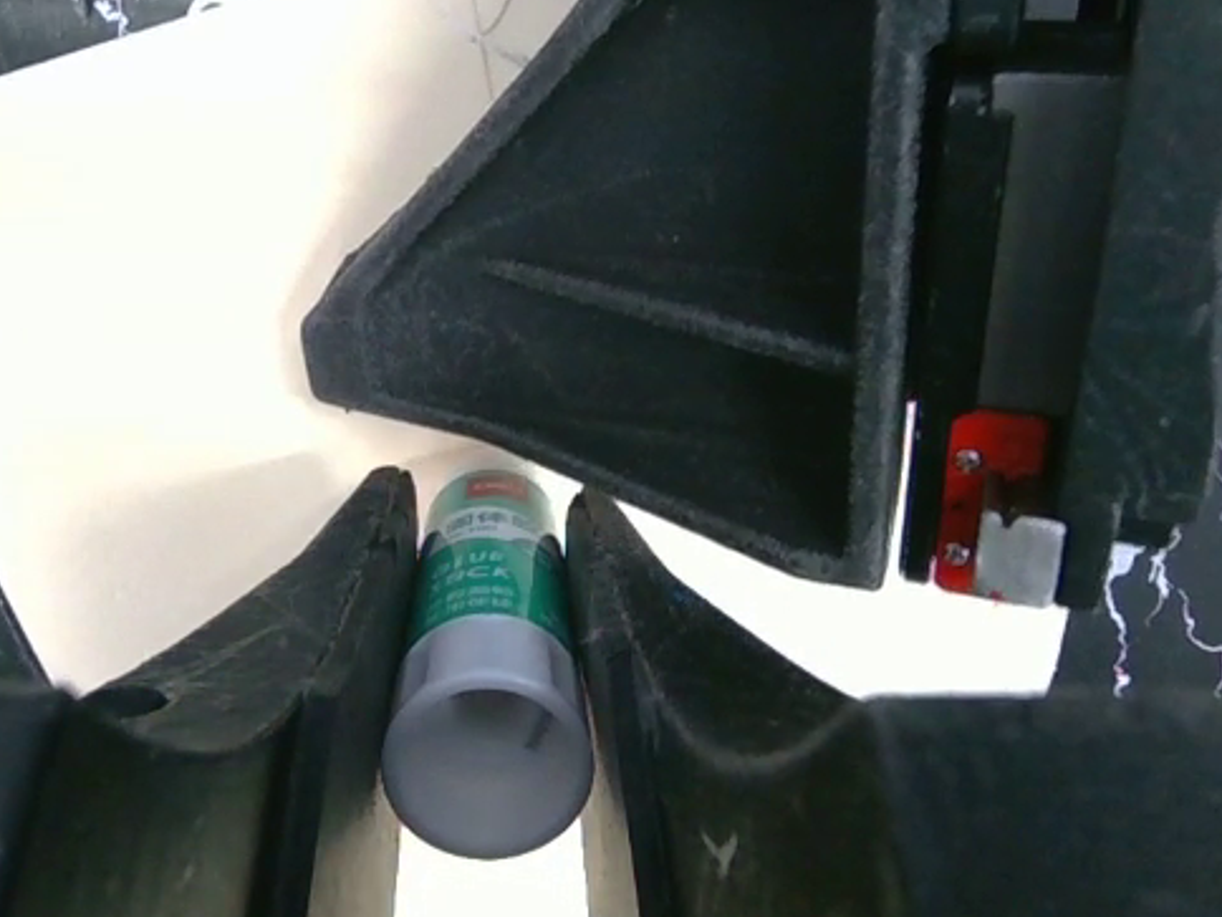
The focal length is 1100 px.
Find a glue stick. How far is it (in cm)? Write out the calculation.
Location: (486, 756)
Edges: (405, 664), (574, 664)
Apparent size = 574 - 405 = 169 px
True size ~ 1.6 cm
Depth = focal length * true size / apparent size = 1100 * 1.6 / 169 = 10.4 cm
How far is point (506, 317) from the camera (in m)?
0.13
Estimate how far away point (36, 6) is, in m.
0.14
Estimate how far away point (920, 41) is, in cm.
8.1
